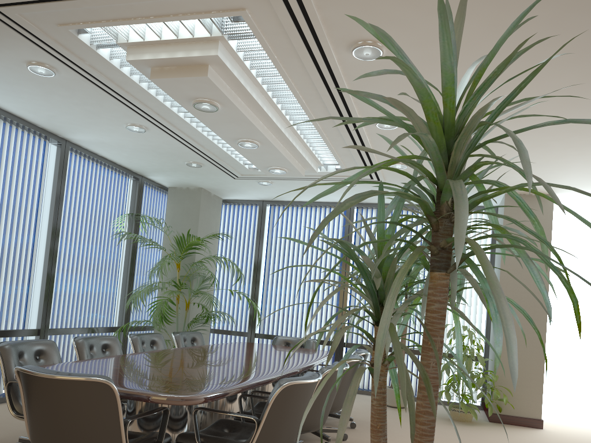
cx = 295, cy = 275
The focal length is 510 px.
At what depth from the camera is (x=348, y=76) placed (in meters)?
3.80

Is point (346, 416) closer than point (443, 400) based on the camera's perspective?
Yes

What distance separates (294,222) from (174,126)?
11.9 feet

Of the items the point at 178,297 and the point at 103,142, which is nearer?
the point at 103,142

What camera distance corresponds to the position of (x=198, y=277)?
26.8 ft

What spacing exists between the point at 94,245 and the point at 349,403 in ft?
21.2

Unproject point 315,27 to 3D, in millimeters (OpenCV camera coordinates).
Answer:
(123, -1534, 3150)

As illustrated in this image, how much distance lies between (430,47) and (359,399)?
212 inches

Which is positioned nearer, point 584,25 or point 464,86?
point 464,86

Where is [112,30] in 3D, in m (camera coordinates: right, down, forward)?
(-1.27, -1.70, 3.53)

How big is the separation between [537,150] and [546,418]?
414cm

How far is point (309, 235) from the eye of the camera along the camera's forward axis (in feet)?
28.2

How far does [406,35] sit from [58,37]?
7.89 ft

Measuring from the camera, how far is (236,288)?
349 inches

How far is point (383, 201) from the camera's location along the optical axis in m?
1.21

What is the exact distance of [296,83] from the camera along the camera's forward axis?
13.1ft

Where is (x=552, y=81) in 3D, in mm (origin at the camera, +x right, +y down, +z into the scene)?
(1819, -1377, 3609)

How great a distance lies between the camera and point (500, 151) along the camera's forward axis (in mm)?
5173

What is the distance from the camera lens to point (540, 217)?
264 inches

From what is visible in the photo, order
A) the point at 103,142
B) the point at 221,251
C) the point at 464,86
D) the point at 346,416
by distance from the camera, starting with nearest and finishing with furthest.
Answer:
1. the point at 346,416
2. the point at 464,86
3. the point at 103,142
4. the point at 221,251

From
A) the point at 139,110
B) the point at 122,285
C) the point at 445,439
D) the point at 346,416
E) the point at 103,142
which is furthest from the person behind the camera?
the point at 122,285

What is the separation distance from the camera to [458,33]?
1.08 m

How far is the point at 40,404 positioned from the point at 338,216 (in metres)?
6.29
